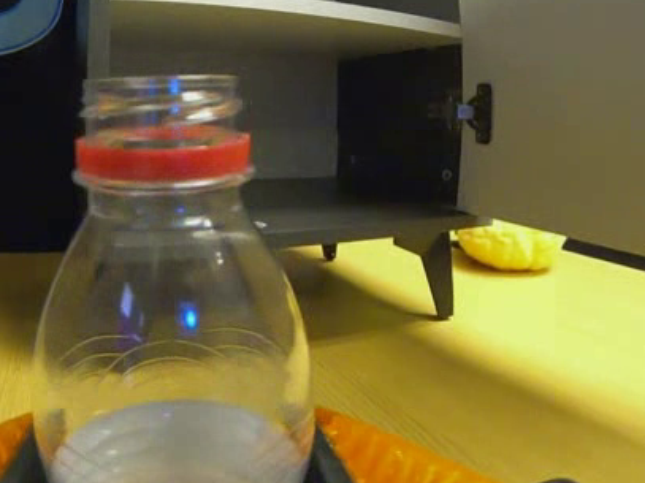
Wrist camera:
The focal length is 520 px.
As for point x=121, y=417 and point x=319, y=193, the farther away is point x=319, y=193.
The nearer to the camera, of point x=416, y=30 and point x=395, y=79, is point x=416, y=30.
Measured from the camera, point x=525, y=306 is 61.0 centimetres away.
The camera is separated from point x=479, y=76 by 45.1 centimetres.
Measured from the camera, point x=251, y=360 is 9.9 centimetres away.
